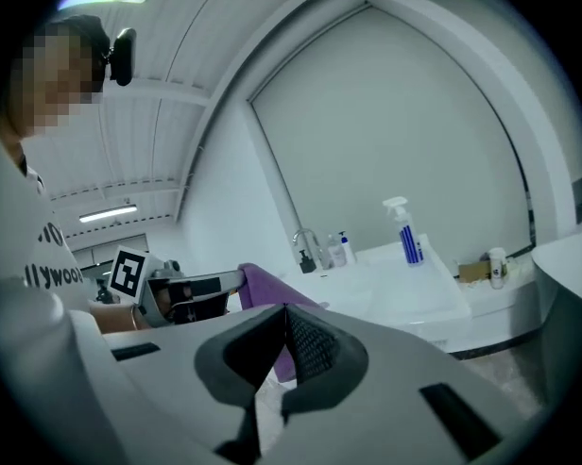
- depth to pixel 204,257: 244 centimeters
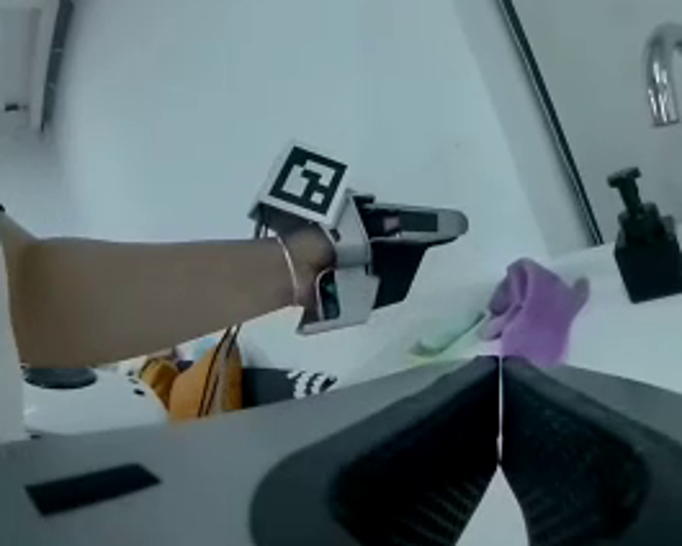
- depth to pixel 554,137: 55 centimeters
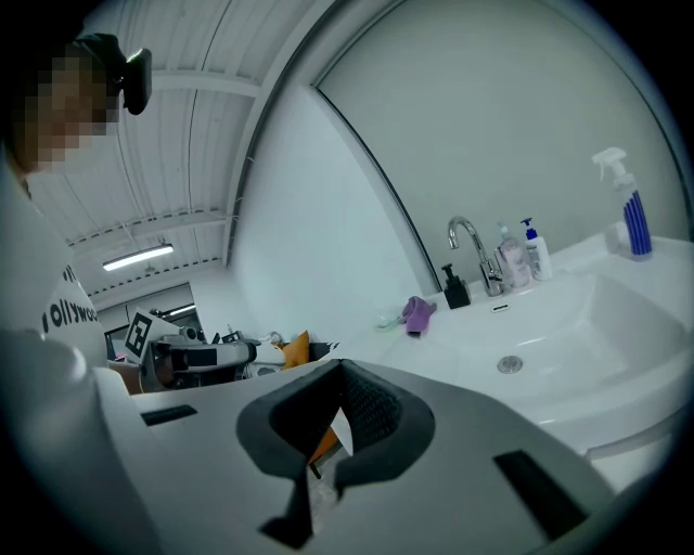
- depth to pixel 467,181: 52 centimeters
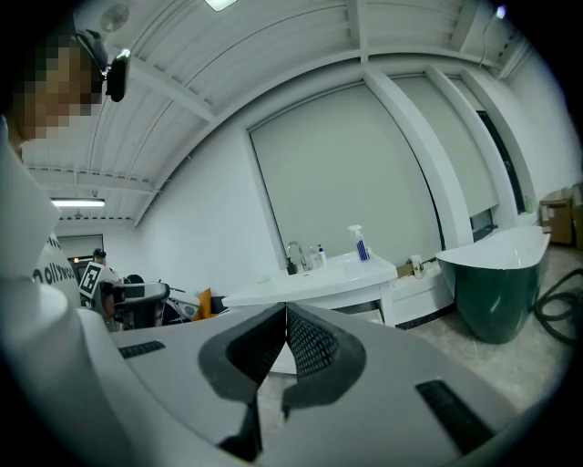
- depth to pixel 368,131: 105 centimeters
